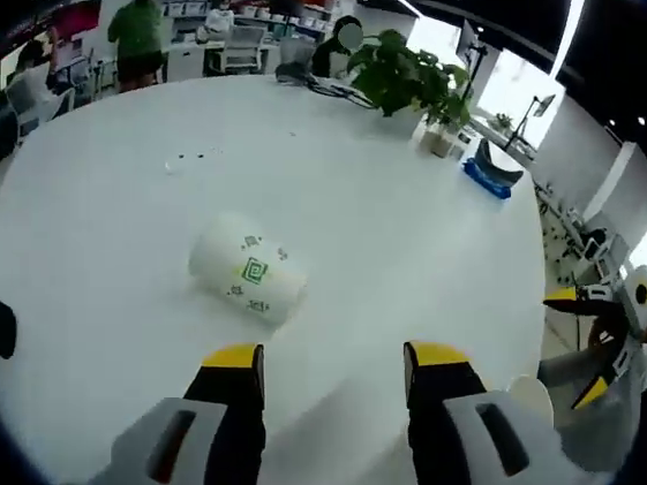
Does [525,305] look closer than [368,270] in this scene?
No

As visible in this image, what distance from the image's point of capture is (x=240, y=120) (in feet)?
1.505

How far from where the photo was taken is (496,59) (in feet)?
9.840

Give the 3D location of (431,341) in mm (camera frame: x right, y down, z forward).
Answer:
(113, 106, 225)

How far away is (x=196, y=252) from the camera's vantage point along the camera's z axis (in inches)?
6.53

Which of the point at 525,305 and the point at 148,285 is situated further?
the point at 525,305

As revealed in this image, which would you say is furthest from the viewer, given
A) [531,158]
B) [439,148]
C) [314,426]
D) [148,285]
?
[531,158]

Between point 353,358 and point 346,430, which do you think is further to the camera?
point 353,358

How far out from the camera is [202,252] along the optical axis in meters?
0.165

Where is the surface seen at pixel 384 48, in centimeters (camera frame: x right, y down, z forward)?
(15.2, -49.0, 46.2)

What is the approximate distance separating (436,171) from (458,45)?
1630mm

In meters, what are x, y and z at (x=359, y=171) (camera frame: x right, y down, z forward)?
(0.064, -0.129, 0.424)

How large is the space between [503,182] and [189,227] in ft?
2.475

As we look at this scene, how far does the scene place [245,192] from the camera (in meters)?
0.306

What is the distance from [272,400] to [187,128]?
1.553 ft

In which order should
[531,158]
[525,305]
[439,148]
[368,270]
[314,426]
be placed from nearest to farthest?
[314,426]
[368,270]
[525,305]
[439,148]
[531,158]

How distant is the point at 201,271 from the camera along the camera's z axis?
0.169m

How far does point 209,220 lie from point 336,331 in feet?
0.601

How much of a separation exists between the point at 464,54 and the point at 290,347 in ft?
7.440

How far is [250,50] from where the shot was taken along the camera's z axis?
6.591ft

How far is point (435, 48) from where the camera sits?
3.762m

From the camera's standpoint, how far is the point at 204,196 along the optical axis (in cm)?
28.2

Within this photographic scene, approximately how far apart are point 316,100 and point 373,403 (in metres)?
0.787
